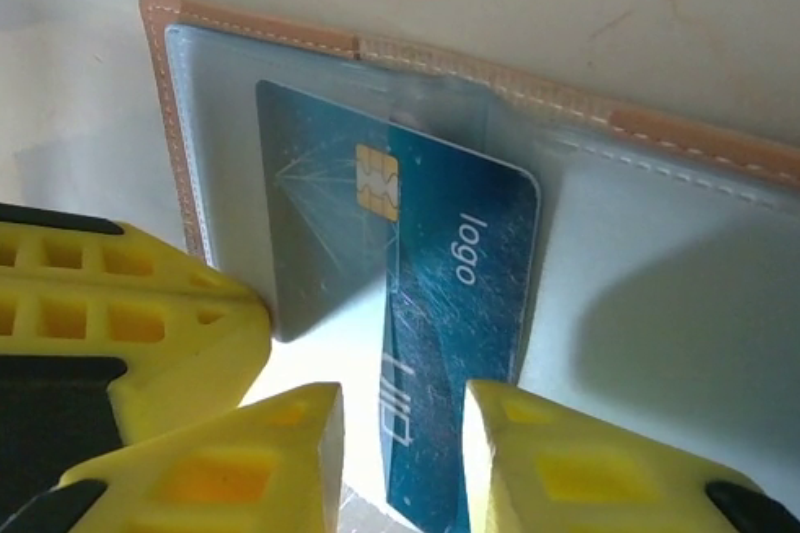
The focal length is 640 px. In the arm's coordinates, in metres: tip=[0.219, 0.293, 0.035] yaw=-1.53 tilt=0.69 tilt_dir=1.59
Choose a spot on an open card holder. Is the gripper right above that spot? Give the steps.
Open card holder: pixel (693, 140)
Where the gripper would land: (467, 356)
Error right in the image: about 0.026 m
Error up in the image: about 0.044 m
Image right, in the arm's axes = (cos(yaw), sin(yaw)) = (cos(-1.53), sin(-1.53)) = (0.041, -0.999)
Image up, in the arm's axes = (-sin(yaw), cos(yaw)) = (0.999, 0.041)
Move = error right * image right + error up * image up = 0.026 * (0.041, -0.999) + 0.044 * (0.999, 0.041) = (0.045, -0.024) m
Target = tip + move = (0.219, 0.293) + (0.045, -0.024) = (0.264, 0.269) m
Distance to move = sqrt(0.045^2 + (-0.024)^2) = 0.051 m
Lined up (within 0.02 m)? 0.051 >= 0.02, so no
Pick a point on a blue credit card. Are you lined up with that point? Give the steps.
Blue credit card: pixel (442, 281)
Where the gripper would land: (467, 356)
Error right in the image: about -0.007 m
Error up in the image: about 0.012 m
Image right, in the arm's axes = (cos(yaw), sin(yaw)) = (cos(-1.53), sin(-1.53)) = (0.041, -0.999)
Image up, in the arm's axes = (-sin(yaw), cos(yaw)) = (0.999, 0.041)
Move = error right * image right + error up * image up = -0.007 * (0.041, -0.999) + 0.012 * (0.999, 0.041) = (0.012, 0.007) m
Target = tip + move = (0.219, 0.293) + (0.012, 0.007) = (0.231, 0.300) m
Distance to move = sqrt(0.012^2 + 0.007^2) = 0.014 m
Lined up (within 0.02 m)? 0.014 < 0.02, so yes
